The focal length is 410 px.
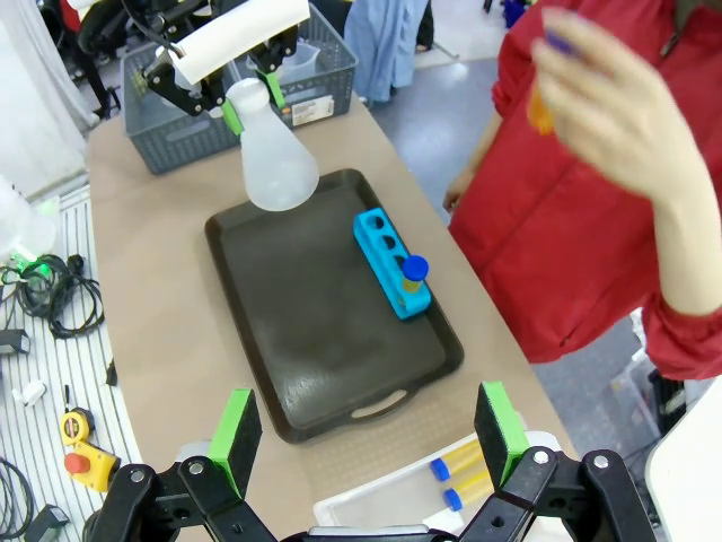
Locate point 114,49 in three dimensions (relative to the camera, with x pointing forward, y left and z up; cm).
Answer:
(215.8, 171.5, 159.0)

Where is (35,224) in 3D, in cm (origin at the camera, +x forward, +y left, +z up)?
(71.6, 74.1, 12.4)

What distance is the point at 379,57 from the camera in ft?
5.58

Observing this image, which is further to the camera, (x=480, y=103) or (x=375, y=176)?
(x=480, y=103)

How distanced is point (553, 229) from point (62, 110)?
2.20m

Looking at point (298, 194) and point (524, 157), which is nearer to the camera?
point (298, 194)

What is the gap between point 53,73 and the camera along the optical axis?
1448 mm

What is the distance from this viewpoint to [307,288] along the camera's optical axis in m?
0.63

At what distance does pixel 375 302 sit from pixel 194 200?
1.233 ft

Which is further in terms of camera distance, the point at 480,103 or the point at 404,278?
the point at 480,103

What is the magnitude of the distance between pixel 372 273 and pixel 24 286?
763mm

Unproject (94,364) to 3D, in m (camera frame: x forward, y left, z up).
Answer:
(0.686, 0.534, -0.170)

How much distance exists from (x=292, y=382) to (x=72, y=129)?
2012mm

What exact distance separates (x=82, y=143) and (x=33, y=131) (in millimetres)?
416

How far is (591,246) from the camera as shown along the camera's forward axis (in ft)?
1.53

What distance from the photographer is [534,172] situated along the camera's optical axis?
511mm

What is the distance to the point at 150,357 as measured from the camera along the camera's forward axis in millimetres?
571

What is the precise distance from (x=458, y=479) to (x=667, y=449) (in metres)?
0.40

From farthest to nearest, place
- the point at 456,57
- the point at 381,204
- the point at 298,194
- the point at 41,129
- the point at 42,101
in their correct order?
the point at 456,57, the point at 41,129, the point at 42,101, the point at 381,204, the point at 298,194

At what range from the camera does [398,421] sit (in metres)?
0.55

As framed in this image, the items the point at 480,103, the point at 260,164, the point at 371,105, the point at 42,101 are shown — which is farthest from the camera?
the point at 480,103

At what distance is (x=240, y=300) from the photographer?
613 mm

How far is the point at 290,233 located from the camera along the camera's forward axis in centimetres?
67.0
